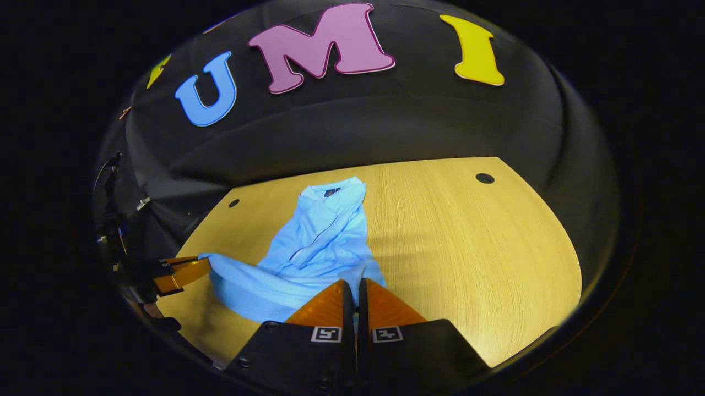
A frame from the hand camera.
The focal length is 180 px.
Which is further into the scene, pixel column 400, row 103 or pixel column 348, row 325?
pixel column 400, row 103
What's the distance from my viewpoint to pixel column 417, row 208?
349 mm
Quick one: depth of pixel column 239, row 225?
431 mm
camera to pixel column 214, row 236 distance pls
410 mm
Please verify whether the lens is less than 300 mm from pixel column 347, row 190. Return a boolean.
false
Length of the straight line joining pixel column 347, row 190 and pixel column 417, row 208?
190 mm
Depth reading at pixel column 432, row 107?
365 mm
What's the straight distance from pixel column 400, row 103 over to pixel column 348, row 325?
485 mm
